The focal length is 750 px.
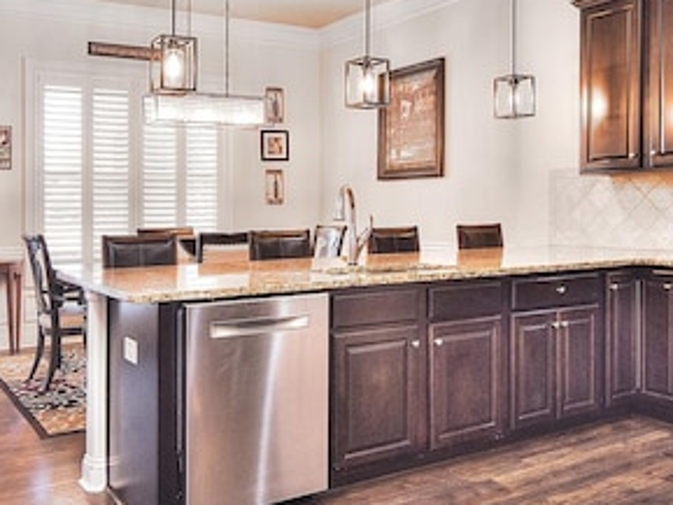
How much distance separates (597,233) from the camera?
509 cm

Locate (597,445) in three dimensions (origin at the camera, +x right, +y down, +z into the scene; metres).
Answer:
(1.29, 0.96, 3.92)

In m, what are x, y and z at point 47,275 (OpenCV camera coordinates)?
(-1.82, 0.15, 4.60)

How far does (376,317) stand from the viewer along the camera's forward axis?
324 centimetres

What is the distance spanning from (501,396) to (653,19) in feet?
7.63

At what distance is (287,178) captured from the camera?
7.64m

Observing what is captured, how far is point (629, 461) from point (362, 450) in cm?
133

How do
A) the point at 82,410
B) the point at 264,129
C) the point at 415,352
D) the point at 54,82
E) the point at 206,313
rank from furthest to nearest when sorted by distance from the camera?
the point at 264,129 > the point at 54,82 > the point at 82,410 > the point at 415,352 > the point at 206,313

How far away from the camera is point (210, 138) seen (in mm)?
7116

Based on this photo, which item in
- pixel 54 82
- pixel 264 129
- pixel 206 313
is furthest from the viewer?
pixel 264 129

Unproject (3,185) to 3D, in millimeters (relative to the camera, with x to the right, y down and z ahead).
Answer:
(-2791, -564, 6064)

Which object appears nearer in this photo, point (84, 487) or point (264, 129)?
point (84, 487)

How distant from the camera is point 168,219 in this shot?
6923mm

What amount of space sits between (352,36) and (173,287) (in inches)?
200

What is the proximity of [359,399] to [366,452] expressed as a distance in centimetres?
24

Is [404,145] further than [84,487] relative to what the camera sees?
Yes

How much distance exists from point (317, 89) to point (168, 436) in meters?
5.61

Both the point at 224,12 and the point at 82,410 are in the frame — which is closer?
the point at 82,410

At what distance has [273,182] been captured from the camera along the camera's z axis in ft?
24.8

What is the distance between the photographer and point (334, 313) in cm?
311

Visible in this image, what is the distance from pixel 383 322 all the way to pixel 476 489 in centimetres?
81

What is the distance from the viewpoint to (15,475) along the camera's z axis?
3310mm

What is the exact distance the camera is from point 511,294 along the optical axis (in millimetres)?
3750
